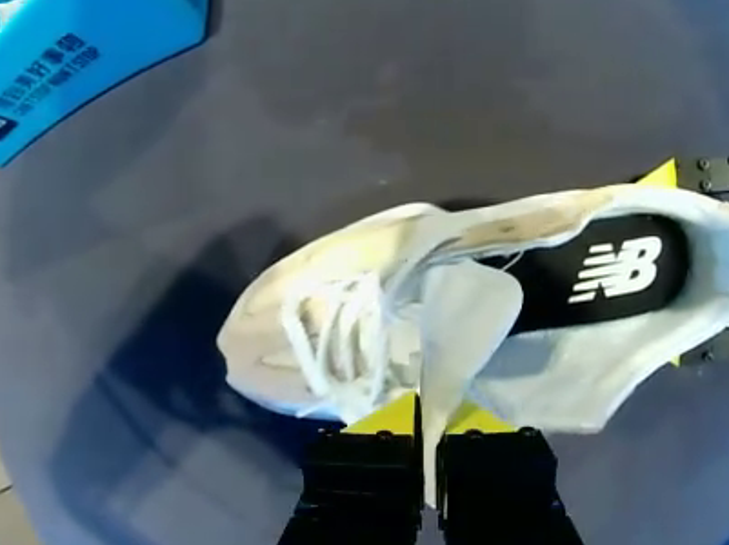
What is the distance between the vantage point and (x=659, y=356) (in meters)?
0.132

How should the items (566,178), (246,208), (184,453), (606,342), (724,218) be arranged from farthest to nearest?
(184,453) > (246,208) > (566,178) > (606,342) > (724,218)

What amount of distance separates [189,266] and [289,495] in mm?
184

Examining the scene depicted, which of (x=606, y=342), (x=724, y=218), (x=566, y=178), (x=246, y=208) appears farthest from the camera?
(x=246, y=208)

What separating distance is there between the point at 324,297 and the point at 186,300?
144mm

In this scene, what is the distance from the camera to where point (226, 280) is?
255 millimetres

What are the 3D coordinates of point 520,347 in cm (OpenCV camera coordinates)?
(8.0, 4.1, 18.6)

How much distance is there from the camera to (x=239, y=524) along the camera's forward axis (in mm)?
267

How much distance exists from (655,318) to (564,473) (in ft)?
0.442

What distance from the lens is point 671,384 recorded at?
205 mm

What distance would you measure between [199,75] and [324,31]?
0.105 metres

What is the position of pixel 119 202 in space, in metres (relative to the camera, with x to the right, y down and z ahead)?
(-0.209, -0.053, 0.271)

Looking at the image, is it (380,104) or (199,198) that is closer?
(380,104)

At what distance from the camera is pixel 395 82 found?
0.230 metres

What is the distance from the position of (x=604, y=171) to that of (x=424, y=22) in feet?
0.531

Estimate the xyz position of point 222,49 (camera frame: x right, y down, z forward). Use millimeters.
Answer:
(-119, -169, 251)

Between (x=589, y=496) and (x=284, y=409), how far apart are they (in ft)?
0.760

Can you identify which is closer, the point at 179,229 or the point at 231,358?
the point at 231,358

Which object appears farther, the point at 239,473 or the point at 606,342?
the point at 239,473

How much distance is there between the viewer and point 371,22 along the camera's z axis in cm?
23.1

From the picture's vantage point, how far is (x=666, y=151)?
0.652 ft

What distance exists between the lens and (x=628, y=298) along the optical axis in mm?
174

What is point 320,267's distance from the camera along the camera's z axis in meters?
0.182
